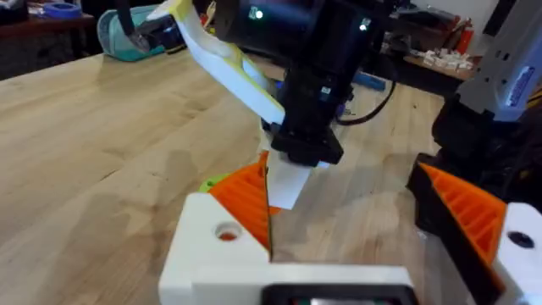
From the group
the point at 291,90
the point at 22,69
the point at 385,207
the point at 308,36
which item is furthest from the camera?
the point at 22,69

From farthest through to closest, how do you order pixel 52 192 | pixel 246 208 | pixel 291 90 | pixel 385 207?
pixel 385 207
pixel 52 192
pixel 291 90
pixel 246 208

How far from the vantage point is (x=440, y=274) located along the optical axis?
0.36 m

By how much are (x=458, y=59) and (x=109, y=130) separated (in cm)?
159.4

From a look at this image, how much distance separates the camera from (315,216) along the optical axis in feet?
1.31

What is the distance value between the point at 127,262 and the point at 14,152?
24.0 cm

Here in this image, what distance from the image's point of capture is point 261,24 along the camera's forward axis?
213 mm

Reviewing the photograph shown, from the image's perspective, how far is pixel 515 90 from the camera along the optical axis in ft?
1.13

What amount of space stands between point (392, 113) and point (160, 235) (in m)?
0.58

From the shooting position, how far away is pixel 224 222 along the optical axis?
10.8 cm

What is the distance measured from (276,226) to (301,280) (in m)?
0.30

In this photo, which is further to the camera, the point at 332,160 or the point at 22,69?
the point at 22,69

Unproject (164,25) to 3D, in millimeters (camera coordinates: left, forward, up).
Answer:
(71, 212, 89)

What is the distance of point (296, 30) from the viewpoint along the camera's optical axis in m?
0.22

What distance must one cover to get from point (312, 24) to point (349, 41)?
0.03 m

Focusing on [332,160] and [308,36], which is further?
[332,160]

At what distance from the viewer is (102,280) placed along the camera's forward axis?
28.6cm

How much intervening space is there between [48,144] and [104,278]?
24.1 cm

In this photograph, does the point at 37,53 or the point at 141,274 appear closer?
the point at 141,274

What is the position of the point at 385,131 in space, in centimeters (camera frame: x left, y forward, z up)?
(-24.1, 63.5, 4.9)

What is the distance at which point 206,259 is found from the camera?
0.09 m

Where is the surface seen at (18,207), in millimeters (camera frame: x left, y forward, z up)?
(272, 334, -56)

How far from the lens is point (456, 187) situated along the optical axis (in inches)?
5.38
